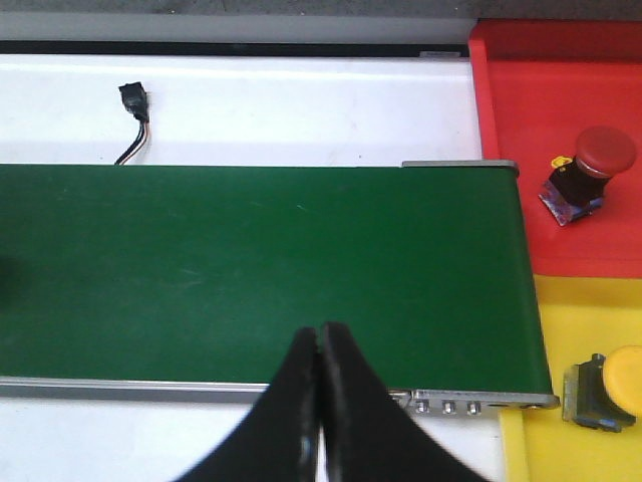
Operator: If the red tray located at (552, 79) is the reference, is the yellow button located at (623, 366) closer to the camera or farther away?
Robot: Closer
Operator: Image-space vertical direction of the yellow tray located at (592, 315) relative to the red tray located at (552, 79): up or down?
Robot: Down
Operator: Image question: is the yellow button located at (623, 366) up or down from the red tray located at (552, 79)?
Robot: Down
